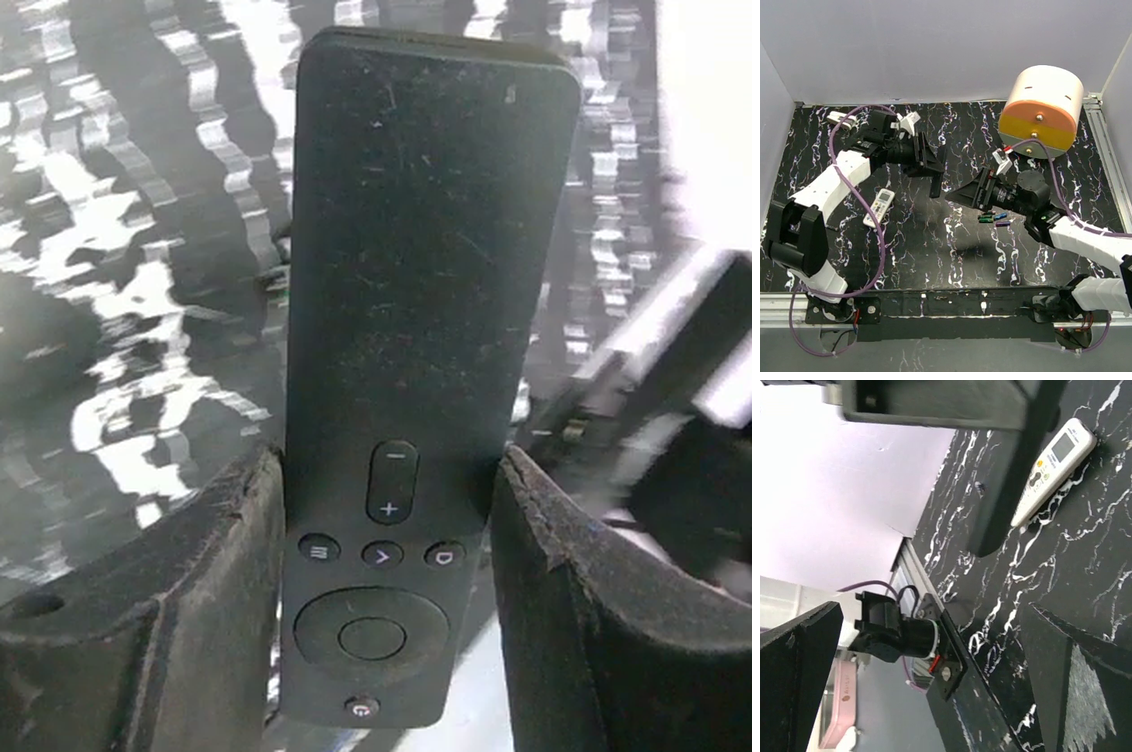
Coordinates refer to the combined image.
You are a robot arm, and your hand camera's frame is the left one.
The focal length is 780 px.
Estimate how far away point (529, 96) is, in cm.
10.0
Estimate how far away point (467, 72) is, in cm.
9.9
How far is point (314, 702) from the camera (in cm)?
15.3
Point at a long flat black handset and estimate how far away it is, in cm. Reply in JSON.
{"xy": [424, 241], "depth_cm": 11.0}
